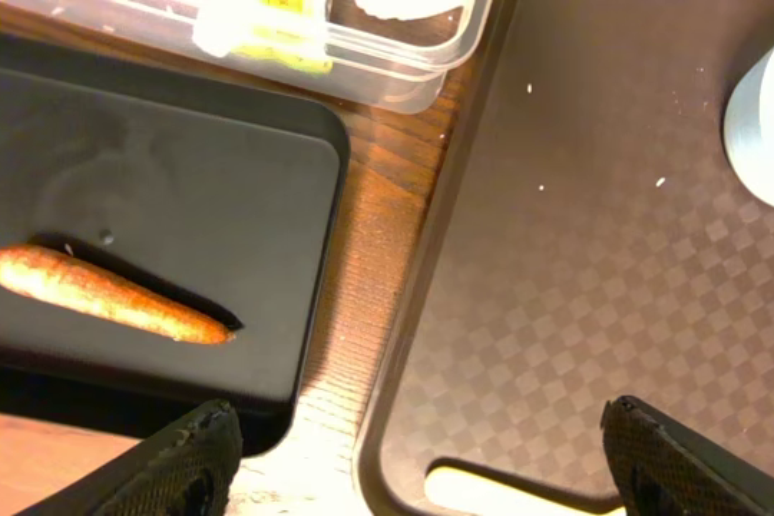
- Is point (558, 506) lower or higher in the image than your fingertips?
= lower
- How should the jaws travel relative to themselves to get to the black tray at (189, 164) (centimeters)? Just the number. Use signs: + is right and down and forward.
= (-13.5, -0.2, 20.1)
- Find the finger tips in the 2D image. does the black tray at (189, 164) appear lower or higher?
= higher
